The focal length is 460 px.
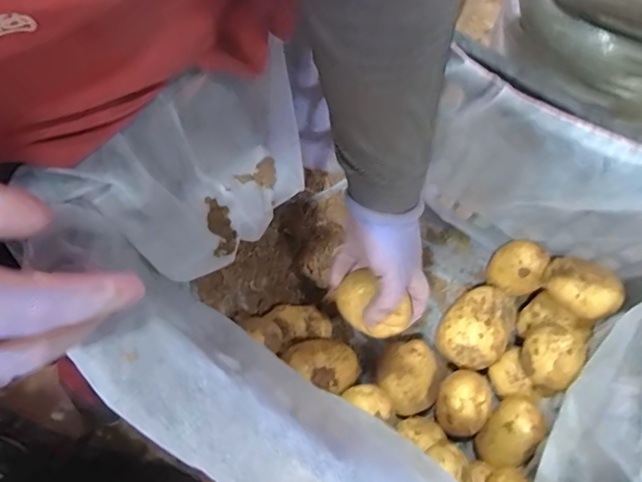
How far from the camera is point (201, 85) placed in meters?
0.41

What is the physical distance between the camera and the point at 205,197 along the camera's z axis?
471 millimetres

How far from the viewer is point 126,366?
29.9 cm

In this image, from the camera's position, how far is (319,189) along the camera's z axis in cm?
61.2

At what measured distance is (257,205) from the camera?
510mm

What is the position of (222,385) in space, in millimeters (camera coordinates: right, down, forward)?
(-63, 91, 292)

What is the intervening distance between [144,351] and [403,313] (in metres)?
0.24

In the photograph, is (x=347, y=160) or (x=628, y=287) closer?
(x=347, y=160)

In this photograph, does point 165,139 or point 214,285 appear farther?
point 214,285

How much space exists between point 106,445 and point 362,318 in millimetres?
339

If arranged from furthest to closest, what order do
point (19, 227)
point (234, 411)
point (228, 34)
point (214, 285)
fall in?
point (214, 285) > point (228, 34) > point (234, 411) > point (19, 227)

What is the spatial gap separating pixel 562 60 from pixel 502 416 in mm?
369

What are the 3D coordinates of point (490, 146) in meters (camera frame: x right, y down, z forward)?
(0.146, -0.082, 0.399)

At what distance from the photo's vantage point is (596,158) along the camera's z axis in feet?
1.17

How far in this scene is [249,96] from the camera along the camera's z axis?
45.6 centimetres

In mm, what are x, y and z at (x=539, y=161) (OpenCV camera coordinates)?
(180, -65, 380)

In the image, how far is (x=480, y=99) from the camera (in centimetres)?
37.8

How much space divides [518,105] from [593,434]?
26.1cm

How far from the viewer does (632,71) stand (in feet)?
1.44

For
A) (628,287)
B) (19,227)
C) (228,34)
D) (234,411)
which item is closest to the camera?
(19,227)

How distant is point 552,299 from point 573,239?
0.07 meters

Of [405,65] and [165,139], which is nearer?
[405,65]

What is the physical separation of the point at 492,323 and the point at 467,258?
0.342 ft
